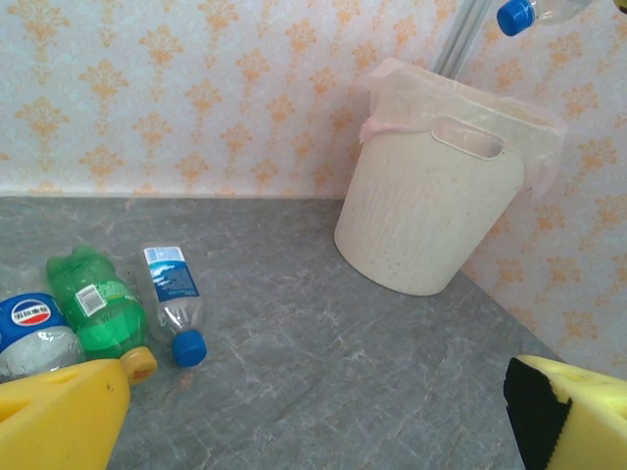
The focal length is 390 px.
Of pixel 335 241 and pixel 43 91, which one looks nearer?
pixel 43 91

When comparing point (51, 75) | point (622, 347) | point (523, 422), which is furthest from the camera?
point (622, 347)

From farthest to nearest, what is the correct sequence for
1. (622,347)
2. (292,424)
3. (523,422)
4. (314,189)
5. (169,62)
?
(314,189)
(622,347)
(169,62)
(292,424)
(523,422)

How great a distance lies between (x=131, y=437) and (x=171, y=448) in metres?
0.034

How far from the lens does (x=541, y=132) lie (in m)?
0.462

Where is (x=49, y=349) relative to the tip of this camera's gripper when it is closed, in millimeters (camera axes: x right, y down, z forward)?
(-207, 55, 209)

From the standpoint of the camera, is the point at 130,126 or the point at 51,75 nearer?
the point at 51,75

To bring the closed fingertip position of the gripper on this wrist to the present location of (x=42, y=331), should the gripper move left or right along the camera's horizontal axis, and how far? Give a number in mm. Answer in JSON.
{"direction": "left", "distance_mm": 216}

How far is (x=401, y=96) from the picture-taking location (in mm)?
497

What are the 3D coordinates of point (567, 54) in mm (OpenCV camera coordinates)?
(434, -304, 640)

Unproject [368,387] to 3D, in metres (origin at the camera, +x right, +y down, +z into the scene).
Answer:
(0.068, 0.172, 0.436)

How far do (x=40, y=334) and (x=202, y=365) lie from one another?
0.482ft

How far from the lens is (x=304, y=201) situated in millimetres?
782

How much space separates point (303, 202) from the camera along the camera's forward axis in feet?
2.546

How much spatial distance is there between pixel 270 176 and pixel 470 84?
1.478ft

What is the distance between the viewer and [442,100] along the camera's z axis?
18.23 inches

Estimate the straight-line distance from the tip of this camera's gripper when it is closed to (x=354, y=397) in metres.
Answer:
0.357

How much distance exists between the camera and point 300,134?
74.6cm

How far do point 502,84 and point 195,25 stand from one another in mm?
564

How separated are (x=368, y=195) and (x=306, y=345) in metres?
0.246

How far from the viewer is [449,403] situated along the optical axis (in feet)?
1.486

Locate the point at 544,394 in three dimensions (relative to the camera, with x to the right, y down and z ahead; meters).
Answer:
(0.048, 0.032, 0.078)

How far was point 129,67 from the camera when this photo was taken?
0.534 meters

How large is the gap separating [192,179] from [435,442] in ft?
1.782

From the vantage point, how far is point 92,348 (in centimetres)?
33.5

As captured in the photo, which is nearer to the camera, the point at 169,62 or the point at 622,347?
the point at 169,62

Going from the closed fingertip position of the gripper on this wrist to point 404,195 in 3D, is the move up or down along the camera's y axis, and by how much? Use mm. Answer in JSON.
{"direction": "up", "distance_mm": 91}
